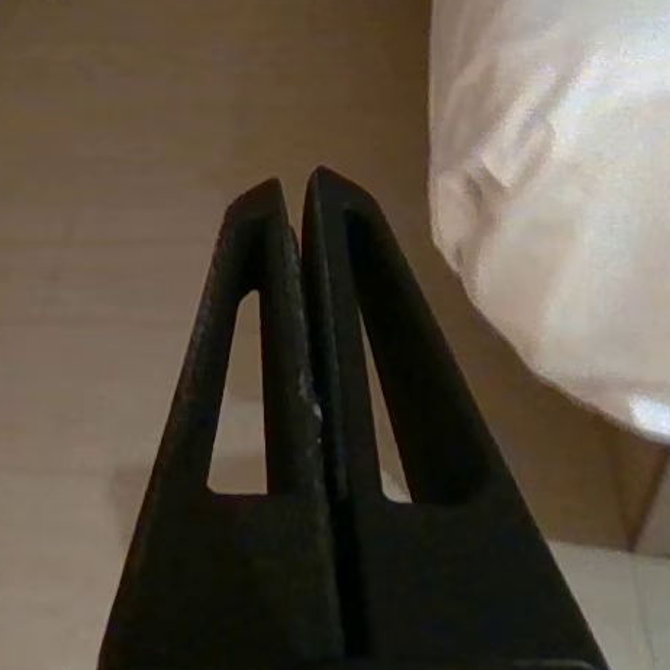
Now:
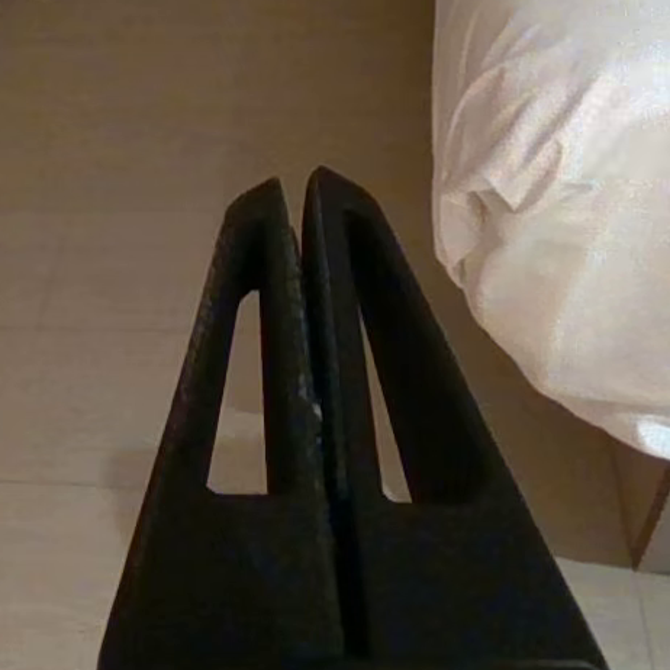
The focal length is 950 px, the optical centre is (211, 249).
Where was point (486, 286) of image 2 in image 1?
[481, 267]
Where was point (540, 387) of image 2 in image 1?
[534, 368]
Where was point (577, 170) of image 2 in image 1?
[568, 151]
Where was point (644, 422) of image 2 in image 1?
[636, 399]
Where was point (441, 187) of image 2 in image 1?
[437, 171]
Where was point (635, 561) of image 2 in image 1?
[632, 544]
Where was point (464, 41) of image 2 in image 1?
[459, 28]
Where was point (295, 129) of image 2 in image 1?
[295, 125]
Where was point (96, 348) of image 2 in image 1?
[99, 340]
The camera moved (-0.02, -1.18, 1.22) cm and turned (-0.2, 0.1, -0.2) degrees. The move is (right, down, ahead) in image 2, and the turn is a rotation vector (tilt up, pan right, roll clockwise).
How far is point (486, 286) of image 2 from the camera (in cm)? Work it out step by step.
Same point in image 1: (481, 267)
Lens distortion: small
With the camera's turn undone = (481, 267) rotated by (0.2, -0.1, 0.2) degrees = (479, 265)
Shift in y = 265 - 286 = -21 px
Pixels from centre = 265 - 249 = 16 px
Depth = (focal length · move down - pixels from centre · move ahead) / shift = (950 · (-1.18) - 16 · 1.22) / (-21) = (-1121 - 19.52) / (-21) = -1140.52 / (-21) = 54.3 cm
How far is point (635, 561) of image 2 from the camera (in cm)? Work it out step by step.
Same point in image 1: (632, 544)
Lens distortion: small
With the camera's turn undone = (632, 544) rotated by (0.2, -0.1, 0.2) degrees = (629, 542)
Shift in y = 542 - 561 = -19 px
Pixels from centre = 542 - 249 = 293 px
Depth = (focal length · move down - pixels from centre · move ahead) / shift = (950 · (-1.18) - 293 · 1.22) / (-19) = (-1121 - 357.46) / (-19) = -1478.46 / (-19) = 77.8 cm
